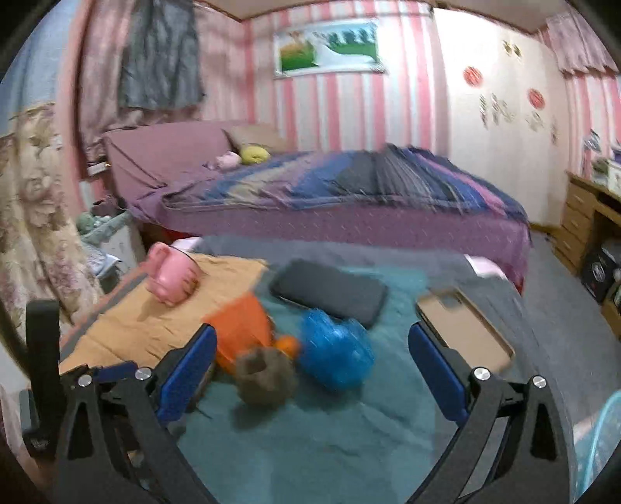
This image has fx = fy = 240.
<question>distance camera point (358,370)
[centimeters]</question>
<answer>18.8 cm</answer>
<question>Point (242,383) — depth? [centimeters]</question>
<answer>16.9 cm</answer>
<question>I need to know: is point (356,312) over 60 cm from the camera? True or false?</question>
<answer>false</answer>
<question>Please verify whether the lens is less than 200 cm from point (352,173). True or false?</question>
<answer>true</answer>
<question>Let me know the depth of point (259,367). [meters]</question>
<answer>0.180 m</answer>
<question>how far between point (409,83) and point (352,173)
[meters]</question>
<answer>1.943 m</answer>
